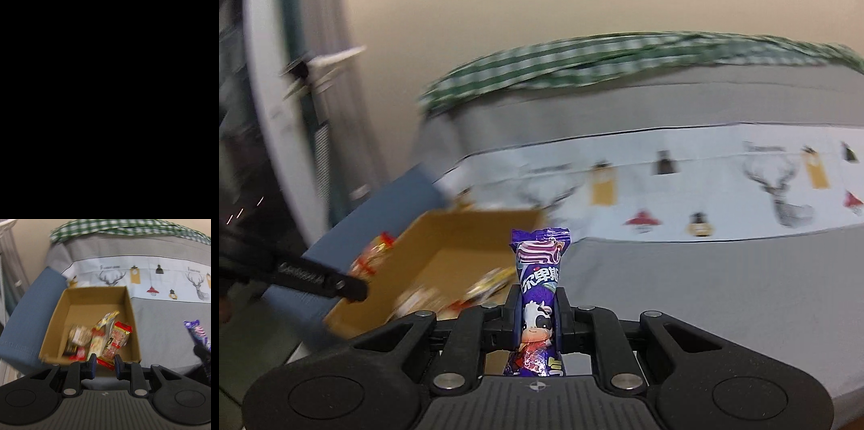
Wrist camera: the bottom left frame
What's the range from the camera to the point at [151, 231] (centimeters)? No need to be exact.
Somewhere near 56 centimeters.
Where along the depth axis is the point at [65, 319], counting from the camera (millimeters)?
The point at [65, 319] sits about 519 millimeters away.
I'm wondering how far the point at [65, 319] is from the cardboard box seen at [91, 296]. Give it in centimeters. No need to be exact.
roughly 16 centimeters
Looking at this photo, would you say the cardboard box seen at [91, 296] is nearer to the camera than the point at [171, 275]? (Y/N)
Y
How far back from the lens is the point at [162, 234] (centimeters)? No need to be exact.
It's about 57 centimeters away.
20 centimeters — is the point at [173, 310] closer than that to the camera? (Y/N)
N
